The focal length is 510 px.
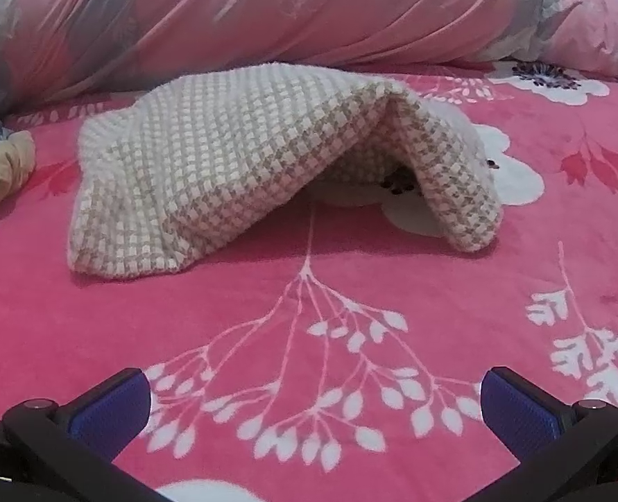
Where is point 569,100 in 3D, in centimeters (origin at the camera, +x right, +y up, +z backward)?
(41.1, 23.7, -71.8)

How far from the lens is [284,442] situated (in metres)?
0.274

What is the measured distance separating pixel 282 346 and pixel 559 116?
56.0 cm

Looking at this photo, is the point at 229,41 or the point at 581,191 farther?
the point at 229,41

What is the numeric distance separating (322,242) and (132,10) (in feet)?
1.499

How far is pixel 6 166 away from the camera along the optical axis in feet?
1.596

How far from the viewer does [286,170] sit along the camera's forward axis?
384 mm

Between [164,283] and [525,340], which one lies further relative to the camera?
[164,283]

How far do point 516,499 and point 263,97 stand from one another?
1.344 feet

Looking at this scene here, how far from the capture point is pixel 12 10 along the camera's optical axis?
0.570m

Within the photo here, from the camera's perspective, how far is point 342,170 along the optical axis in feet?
1.681

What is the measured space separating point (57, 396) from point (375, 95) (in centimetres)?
30.1

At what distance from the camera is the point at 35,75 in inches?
26.14

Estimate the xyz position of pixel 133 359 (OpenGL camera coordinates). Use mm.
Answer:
(-118, -73, -329)

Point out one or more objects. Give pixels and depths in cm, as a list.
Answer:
- checked sweater (281,162): 38.1 cm
- pink bedspread (323,301): 37.6 cm

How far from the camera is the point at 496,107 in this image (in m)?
0.675

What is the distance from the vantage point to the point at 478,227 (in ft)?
1.313
